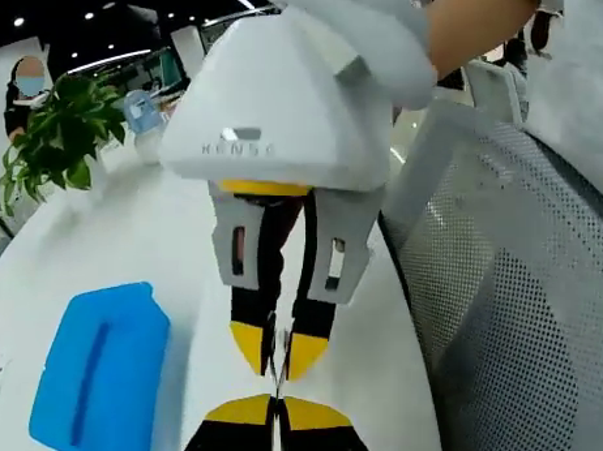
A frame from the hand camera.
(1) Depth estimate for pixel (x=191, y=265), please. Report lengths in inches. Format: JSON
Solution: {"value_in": 11.8}
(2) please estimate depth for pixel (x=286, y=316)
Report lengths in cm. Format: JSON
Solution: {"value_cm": 22.9}
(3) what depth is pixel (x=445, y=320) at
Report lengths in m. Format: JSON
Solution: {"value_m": 0.195}
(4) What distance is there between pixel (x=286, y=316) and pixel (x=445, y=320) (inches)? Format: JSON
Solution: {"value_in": 5.4}
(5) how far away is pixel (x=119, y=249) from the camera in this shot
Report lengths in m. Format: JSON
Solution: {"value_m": 0.357}
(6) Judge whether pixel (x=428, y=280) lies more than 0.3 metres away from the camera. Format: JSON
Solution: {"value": false}
